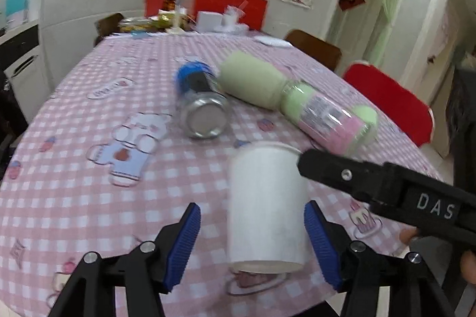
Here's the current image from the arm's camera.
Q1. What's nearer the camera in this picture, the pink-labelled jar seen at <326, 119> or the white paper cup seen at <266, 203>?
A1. The white paper cup.

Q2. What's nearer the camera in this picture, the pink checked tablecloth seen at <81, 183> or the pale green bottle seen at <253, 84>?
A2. The pink checked tablecloth.

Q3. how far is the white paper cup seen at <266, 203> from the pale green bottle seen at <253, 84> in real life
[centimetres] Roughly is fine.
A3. 22 cm.

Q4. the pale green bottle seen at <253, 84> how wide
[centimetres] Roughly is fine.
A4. 8 cm.

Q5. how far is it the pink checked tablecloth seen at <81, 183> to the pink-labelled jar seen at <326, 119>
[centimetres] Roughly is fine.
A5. 31 cm.

